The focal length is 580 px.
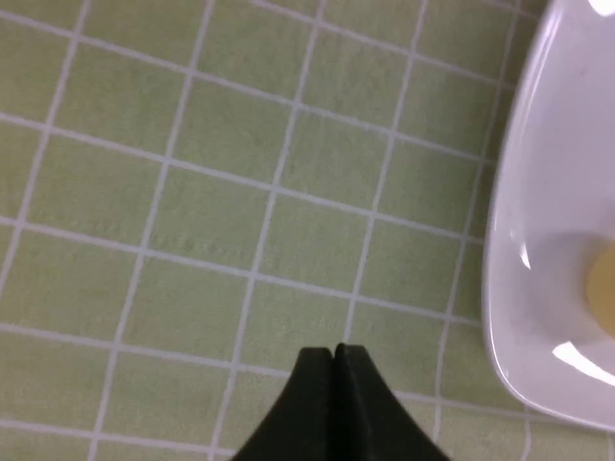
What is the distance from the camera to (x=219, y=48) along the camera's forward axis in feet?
0.836

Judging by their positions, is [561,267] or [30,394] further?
[561,267]

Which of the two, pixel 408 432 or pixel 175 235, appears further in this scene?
pixel 175 235

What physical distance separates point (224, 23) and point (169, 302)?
12.4cm

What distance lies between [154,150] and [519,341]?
0.187 meters

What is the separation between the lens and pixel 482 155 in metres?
0.283

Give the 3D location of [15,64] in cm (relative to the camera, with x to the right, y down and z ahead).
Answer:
(-11.7, -6.7, 23.4)

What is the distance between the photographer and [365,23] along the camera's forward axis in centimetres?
27.3

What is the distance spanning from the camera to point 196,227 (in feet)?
0.805

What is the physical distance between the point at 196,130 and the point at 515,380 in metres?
0.185

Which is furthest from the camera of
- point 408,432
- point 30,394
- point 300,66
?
point 300,66

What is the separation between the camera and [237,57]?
0.257m

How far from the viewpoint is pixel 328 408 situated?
0.090 metres

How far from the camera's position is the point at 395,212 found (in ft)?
0.883

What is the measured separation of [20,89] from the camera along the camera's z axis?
233 mm

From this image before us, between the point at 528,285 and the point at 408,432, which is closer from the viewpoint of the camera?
the point at 408,432

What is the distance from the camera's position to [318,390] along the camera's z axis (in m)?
0.094

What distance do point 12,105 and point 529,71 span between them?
230 millimetres

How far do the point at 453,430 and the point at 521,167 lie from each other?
5.07 inches

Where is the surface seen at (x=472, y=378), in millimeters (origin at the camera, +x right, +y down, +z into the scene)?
(78, 70, 273)

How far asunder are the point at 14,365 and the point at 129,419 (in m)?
0.049

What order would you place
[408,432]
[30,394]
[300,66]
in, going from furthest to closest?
[300,66] → [30,394] → [408,432]

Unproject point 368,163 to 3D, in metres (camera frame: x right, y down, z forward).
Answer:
(0.028, -0.031, 0.268)
